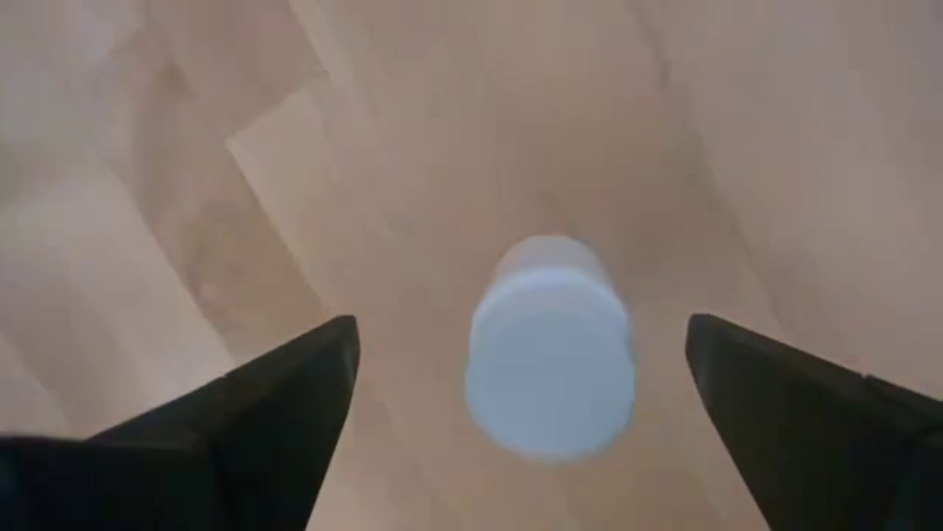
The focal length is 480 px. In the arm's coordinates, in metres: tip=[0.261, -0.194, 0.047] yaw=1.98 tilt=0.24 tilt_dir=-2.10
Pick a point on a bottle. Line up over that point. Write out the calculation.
Bottle: pixel (553, 347)
Where the gripper would land: (516, 345)
Gap right in the picture ≈ 0.008 m
Gap up in the picture ≈ 0.003 m
Picture right, in the arm's axes = (cos(yaw), sin(yaw)) = (cos(1.98), sin(1.98)) = (-0.398, 0.917)
Picture up, in the arm's axes = (-sin(yaw), cos(yaw)) = (-0.917, -0.398)
Move = gap right × picture right + gap up × picture up = 0.008 × (-0.398, 0.917) + 0.003 × (-0.917, -0.398) = (-0.006, 0.006) m
New position = tip + move = (0.261, -0.194) + (-0.006, 0.006) = (0.255, -0.188) m
Length of the move = √((-0.006)² + 0.006²) = 0.008 m
Lined up already (within 0.02 m)? 0.008 < 0.02, so yes
